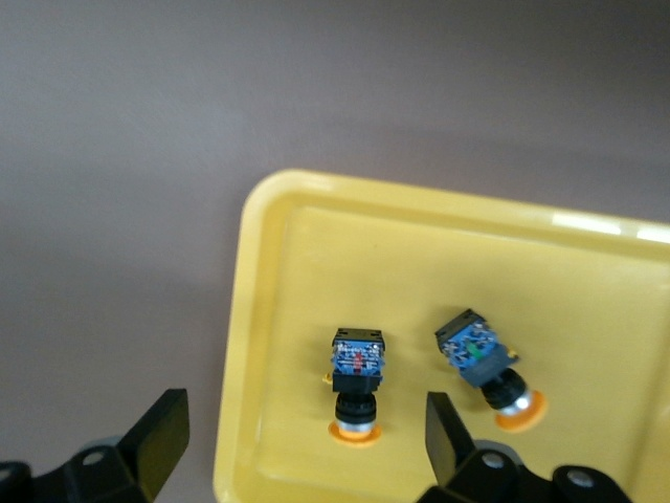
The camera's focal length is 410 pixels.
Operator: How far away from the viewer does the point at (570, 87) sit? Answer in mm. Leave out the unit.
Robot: 264
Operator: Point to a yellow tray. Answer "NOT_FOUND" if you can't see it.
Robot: (272, 262)
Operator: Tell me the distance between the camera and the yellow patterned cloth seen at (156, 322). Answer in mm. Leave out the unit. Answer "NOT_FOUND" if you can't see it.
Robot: NOT_FOUND
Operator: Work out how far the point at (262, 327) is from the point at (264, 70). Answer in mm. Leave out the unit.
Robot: 180
